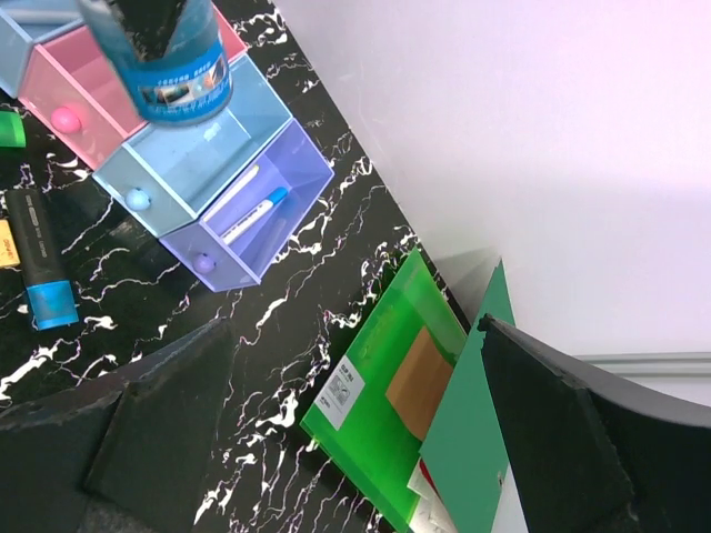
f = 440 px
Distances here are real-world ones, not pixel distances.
est. distance pixel [391, 57] to pixel [246, 39] - 17.5cm
depth of pixel [570, 208] - 55.1cm
pixel [391, 57] depth (from camera) - 52.9cm
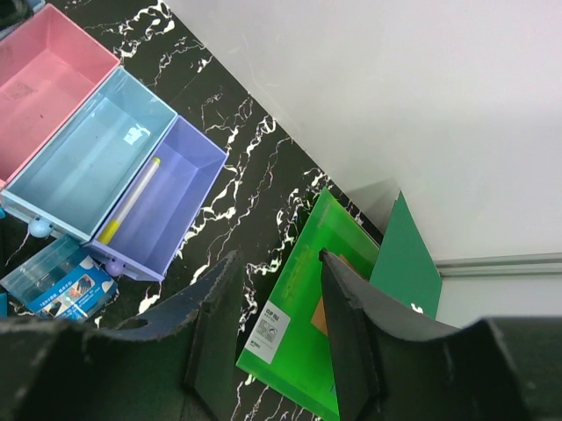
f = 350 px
est. distance pixel [275, 231] to pixel [153, 100] - 25.7cm
depth of pixel [241, 394] - 45.4cm
pixel [363, 324] depth (from camera) - 7.4cm
